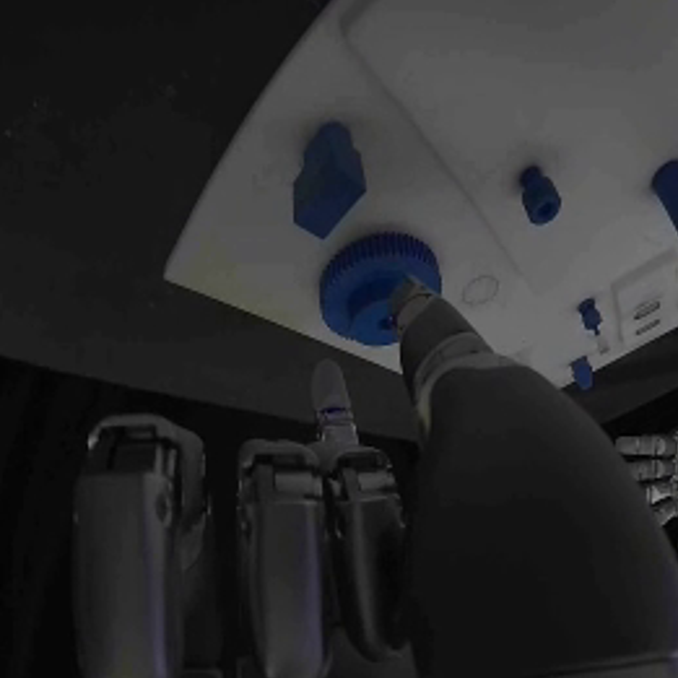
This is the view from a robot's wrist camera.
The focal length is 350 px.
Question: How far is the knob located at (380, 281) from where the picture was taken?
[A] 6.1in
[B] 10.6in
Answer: A

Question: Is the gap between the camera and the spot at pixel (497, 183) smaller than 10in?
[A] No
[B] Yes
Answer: B

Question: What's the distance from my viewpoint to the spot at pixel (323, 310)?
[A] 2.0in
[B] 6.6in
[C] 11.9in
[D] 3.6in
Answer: B

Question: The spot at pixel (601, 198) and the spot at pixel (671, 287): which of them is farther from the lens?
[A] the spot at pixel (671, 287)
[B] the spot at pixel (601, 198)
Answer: A

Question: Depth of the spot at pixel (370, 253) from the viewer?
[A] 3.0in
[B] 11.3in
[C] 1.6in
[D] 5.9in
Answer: D

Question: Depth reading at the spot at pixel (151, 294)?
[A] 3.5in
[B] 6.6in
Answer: B

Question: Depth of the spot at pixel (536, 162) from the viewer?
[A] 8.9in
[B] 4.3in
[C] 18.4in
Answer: B

